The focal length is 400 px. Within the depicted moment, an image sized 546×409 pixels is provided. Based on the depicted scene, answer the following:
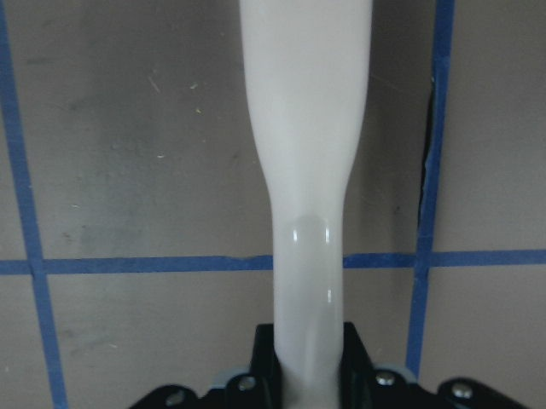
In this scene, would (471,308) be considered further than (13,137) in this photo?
Yes

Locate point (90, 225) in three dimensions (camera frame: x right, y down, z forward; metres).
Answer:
(-0.109, 0.012, 0.236)

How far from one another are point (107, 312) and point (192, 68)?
0.522 ft

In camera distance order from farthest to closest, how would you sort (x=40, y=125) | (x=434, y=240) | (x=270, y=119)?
(x=434, y=240), (x=40, y=125), (x=270, y=119)

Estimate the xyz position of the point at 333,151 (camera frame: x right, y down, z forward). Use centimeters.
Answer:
(1.8, -1.7, 12.3)

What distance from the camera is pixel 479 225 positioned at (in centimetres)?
23.9

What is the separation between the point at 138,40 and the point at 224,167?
0.081m

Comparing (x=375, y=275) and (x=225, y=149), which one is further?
(x=375, y=275)

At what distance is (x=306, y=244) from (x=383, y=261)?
0.441 ft

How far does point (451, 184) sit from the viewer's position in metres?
0.231

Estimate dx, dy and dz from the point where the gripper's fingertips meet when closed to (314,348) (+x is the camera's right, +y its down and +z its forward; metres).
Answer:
(0.000, -0.012, -0.035)

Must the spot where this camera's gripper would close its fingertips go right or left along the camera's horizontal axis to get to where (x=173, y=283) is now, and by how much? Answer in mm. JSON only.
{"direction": "left", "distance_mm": 75}

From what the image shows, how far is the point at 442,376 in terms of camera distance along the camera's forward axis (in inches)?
10.51

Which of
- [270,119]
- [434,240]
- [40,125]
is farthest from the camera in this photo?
[434,240]

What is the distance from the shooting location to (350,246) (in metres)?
0.241

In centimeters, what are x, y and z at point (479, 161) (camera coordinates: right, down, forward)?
(11.8, -2.6, 22.8)

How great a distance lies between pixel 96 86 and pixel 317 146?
0.501 ft

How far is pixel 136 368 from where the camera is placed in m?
0.262

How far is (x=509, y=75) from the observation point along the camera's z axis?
0.215 metres

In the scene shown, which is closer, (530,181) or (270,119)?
(270,119)

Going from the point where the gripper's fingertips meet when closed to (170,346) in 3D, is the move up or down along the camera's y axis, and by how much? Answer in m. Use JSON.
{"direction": "down", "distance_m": 0.034}

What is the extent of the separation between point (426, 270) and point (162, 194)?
16.7cm

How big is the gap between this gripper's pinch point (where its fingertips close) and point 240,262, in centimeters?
9.2

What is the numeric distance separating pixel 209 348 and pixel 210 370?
0.016 metres

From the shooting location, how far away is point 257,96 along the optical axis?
125 mm

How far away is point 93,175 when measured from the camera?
8.99 inches

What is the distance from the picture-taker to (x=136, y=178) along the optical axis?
0.229 m
